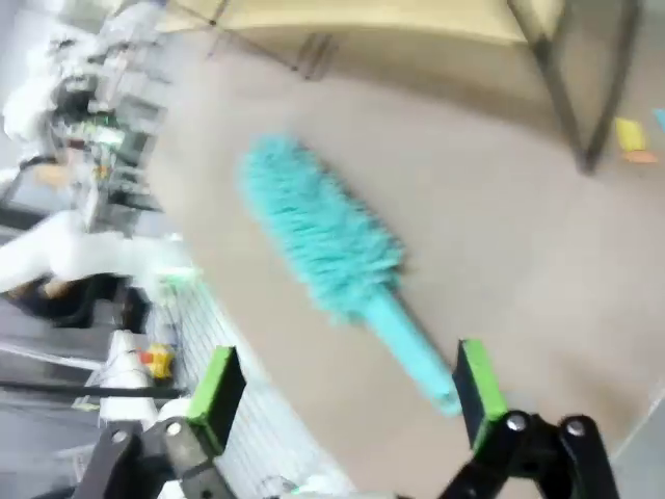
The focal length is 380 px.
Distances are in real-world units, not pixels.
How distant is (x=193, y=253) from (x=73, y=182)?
2768 millimetres

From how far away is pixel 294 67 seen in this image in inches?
21.51

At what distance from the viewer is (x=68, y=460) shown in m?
2.079

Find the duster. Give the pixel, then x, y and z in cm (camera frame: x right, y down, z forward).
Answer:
(333, 261), at (0.0, 0.4, 39.5)

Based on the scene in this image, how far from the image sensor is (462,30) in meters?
0.168

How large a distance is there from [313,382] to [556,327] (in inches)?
11.13

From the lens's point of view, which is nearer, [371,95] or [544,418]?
[544,418]

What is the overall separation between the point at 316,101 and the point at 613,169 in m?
0.390

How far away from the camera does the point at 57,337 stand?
3079 mm

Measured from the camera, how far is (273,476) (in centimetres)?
65.5

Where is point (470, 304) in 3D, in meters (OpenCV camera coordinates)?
(0.122, 0.041, 0.316)

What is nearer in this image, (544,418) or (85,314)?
(544,418)

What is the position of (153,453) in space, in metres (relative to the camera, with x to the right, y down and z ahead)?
(-0.050, 0.055, 0.087)

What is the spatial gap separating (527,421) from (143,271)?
3.296 feet

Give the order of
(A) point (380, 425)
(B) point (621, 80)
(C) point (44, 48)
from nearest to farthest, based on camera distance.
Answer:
(B) point (621, 80) < (A) point (380, 425) < (C) point (44, 48)

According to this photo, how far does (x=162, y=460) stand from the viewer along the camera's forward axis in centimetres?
8.7

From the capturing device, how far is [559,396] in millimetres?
247

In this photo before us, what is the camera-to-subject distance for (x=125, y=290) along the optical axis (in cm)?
214.4
